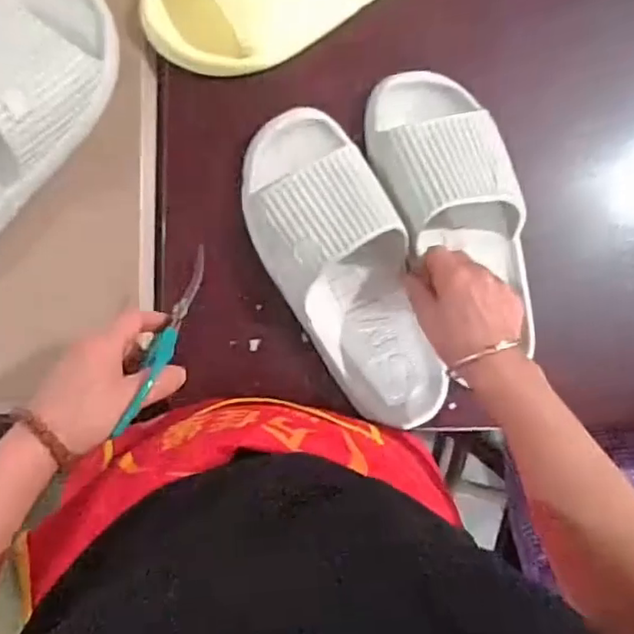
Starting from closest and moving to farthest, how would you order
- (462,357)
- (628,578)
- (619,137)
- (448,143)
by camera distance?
(628,578), (462,357), (448,143), (619,137)

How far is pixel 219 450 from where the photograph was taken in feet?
1.148

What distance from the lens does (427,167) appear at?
0.497 metres

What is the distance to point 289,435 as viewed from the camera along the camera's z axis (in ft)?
1.159

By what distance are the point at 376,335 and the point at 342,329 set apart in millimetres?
29

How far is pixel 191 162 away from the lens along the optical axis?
1.692 feet

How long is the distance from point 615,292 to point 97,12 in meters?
0.991

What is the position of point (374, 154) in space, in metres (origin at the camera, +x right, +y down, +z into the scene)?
(0.048, -0.135, 0.522)

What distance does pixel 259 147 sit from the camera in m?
0.505

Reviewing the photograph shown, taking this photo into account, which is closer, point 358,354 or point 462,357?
point 462,357

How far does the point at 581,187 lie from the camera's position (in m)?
1.189

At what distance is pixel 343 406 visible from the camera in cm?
52.7

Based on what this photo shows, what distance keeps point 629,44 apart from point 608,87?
7.1 cm

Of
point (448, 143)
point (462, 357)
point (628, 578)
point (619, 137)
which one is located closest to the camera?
point (628, 578)

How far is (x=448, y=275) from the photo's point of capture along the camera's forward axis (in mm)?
467

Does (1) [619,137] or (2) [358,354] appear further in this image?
(1) [619,137]

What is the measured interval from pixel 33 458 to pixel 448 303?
30.1cm

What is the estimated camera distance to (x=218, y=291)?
51.9cm

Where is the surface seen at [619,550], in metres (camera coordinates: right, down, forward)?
(0.169, 0.131, 0.345)

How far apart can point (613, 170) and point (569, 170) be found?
0.088 meters

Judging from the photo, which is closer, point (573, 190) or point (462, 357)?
point (462, 357)

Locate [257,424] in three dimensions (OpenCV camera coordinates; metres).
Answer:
(-0.035, 0.063, 0.358)

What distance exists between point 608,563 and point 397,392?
0.216 meters
